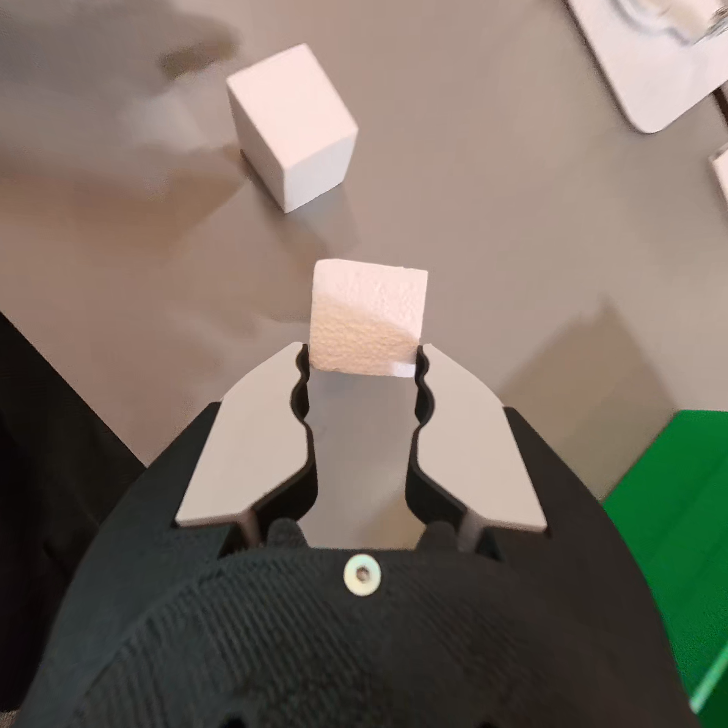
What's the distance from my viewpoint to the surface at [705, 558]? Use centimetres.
18.5 centimetres
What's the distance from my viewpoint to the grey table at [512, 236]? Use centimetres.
24.3 centimetres
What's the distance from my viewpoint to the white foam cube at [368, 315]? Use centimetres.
13.2 centimetres
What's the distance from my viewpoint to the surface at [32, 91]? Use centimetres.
16.9 centimetres
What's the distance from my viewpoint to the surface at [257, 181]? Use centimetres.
19.7 centimetres
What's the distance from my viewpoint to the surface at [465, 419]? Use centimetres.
8.9 centimetres
